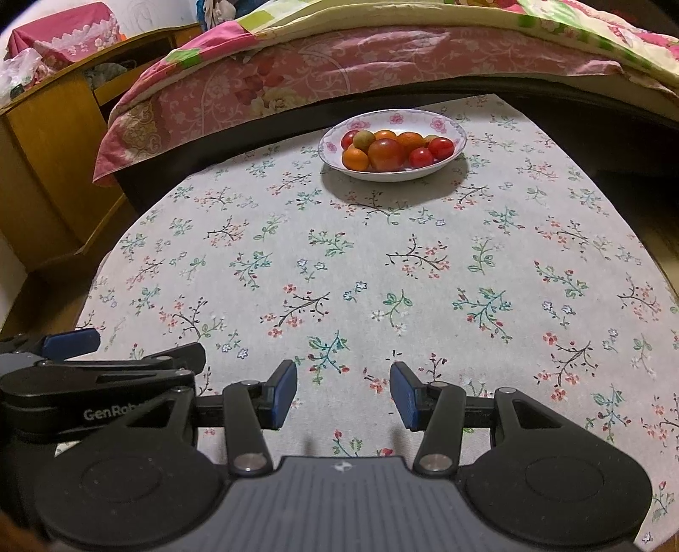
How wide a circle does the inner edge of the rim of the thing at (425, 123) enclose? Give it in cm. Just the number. 17
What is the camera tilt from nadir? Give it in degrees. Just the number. 41
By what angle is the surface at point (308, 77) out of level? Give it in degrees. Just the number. 61
